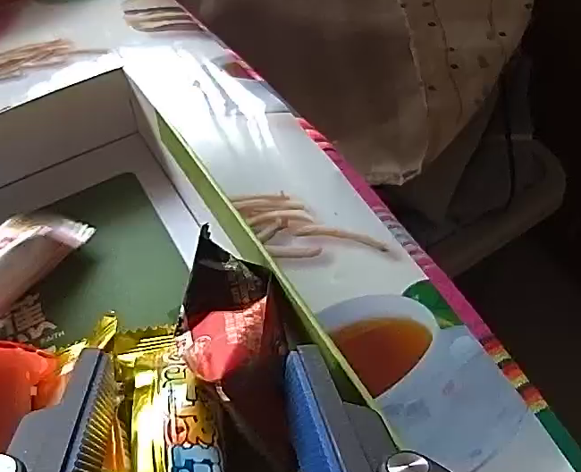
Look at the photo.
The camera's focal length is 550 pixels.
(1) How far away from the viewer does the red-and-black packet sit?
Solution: It's about 5.0 in away.
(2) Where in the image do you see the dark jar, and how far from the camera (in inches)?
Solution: I can't tell, because I don't see any dark jar.
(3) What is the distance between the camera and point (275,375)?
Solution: Around 4.7 in.
